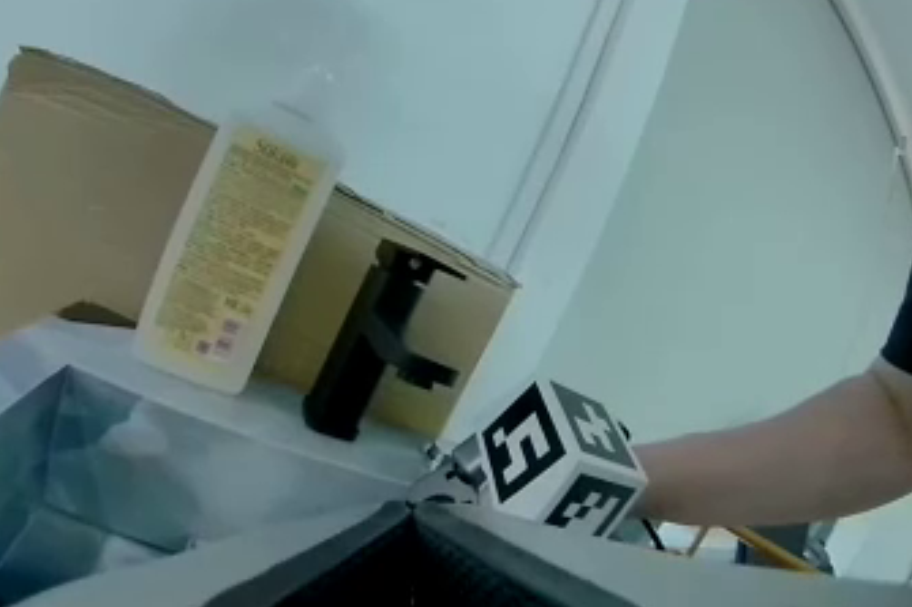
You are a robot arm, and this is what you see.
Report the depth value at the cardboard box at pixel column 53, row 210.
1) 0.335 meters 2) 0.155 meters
1
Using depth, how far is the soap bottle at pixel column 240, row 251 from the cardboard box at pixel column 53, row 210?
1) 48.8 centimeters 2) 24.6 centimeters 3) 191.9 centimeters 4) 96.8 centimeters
2
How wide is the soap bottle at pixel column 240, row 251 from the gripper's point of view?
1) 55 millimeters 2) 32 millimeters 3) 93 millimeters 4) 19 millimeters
3
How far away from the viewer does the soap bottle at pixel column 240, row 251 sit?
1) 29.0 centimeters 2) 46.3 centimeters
1
